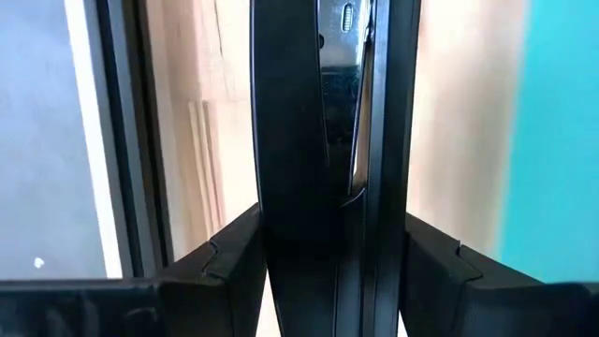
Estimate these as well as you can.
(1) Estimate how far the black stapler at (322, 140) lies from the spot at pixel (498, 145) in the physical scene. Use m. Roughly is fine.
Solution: From the spot at pixel (498, 145) to the black stapler at (322, 140) it is 0.12 metres.
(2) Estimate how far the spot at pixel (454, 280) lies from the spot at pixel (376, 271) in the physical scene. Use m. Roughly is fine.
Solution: From the spot at pixel (376, 271) to the spot at pixel (454, 280) it is 0.02 metres.
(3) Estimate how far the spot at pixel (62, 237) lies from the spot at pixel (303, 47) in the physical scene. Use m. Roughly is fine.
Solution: From the spot at pixel (303, 47) to the spot at pixel (62, 237) it is 0.22 metres.
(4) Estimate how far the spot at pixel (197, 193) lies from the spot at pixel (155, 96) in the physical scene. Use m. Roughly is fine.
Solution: From the spot at pixel (155, 96) to the spot at pixel (197, 193) it is 0.06 metres.
